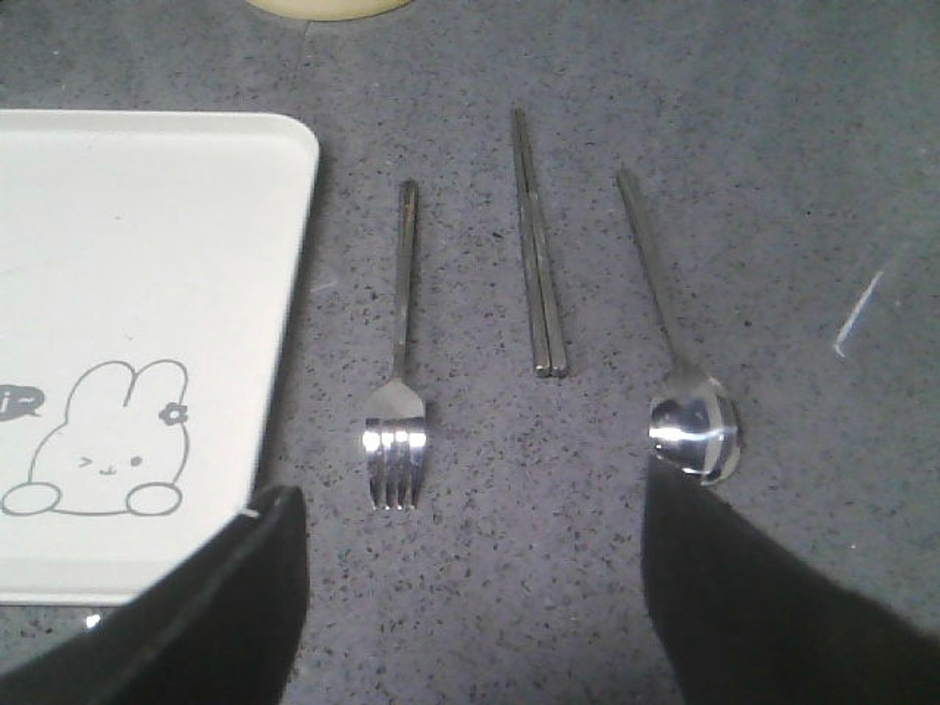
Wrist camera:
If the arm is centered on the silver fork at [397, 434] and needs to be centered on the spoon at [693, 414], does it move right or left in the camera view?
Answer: Right.
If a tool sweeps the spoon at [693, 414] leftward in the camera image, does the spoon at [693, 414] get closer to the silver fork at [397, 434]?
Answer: Yes.
